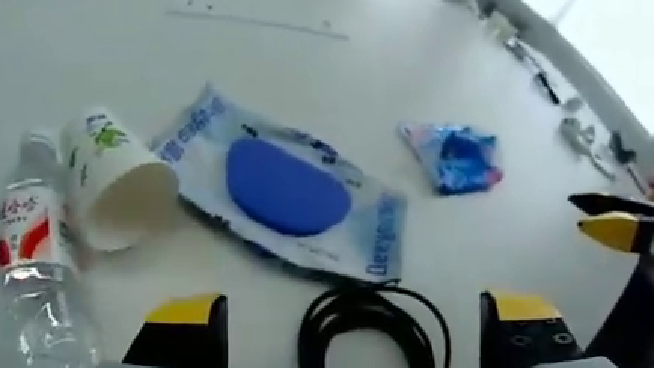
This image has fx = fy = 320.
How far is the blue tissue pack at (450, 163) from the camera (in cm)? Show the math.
Actual span: about 7.9 cm
Endpoints: (450, 125), (450, 193)
Span in the image = 193 - 125 = 68 px
Distance = focal length * actual span / span in the image = 320 * 7.9 / 68 = 37.2 cm
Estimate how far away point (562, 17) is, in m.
1.854
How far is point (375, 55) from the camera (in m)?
0.508
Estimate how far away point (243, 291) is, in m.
0.198
